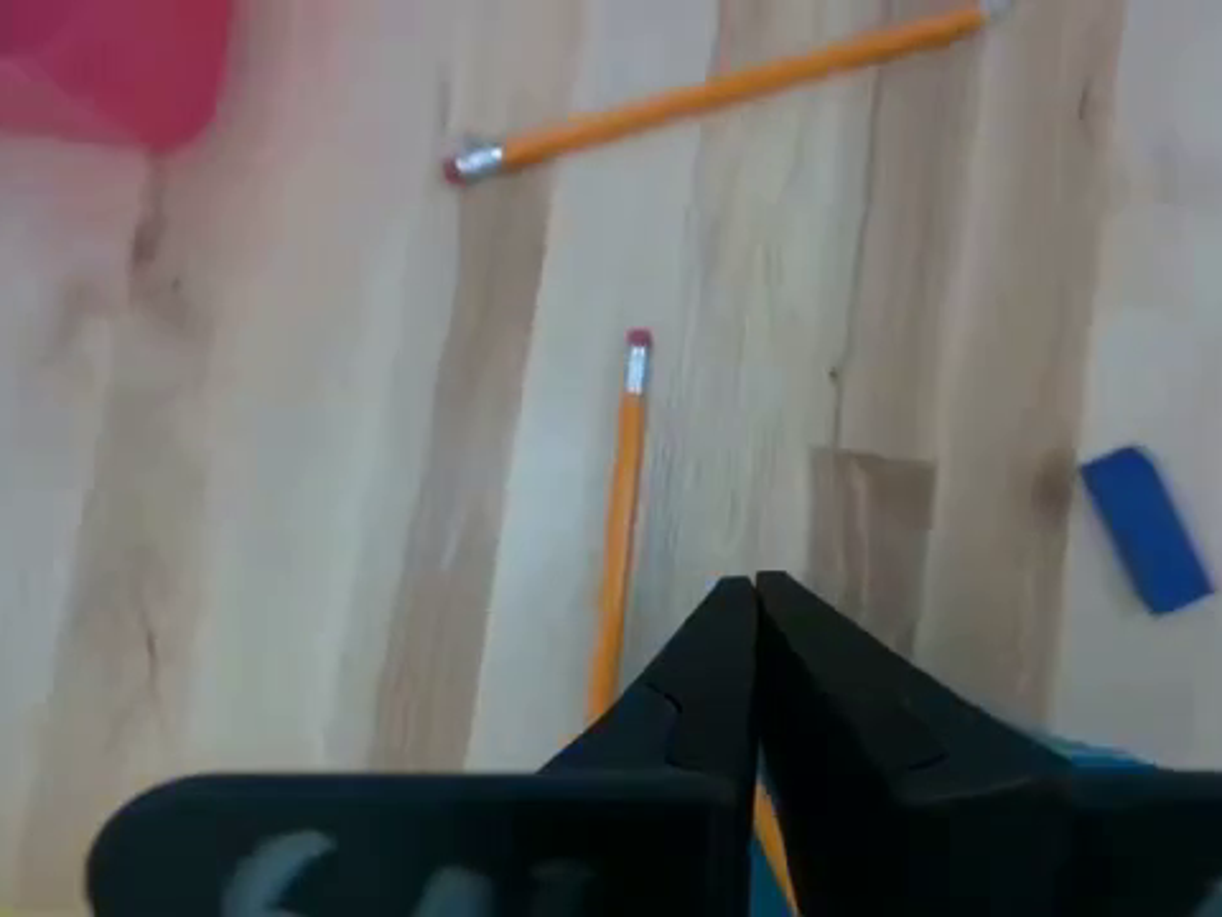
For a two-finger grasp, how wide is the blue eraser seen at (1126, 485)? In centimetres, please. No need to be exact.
2 centimetres.
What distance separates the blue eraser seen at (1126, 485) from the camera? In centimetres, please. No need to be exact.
25 centimetres.
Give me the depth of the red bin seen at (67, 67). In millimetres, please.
206 millimetres.
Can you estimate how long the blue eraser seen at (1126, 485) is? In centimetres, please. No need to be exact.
5 centimetres.
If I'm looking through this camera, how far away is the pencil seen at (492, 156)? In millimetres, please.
258 millimetres.
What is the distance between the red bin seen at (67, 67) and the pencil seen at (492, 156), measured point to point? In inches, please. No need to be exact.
4 inches.
